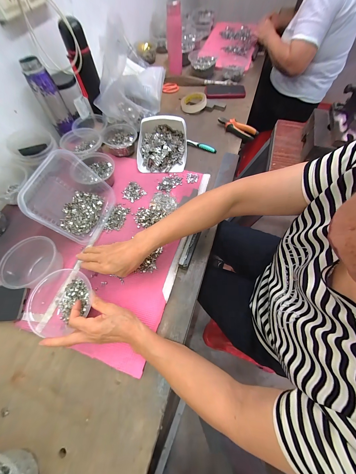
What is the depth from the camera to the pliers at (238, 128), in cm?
65.3
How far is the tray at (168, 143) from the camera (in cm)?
56.9
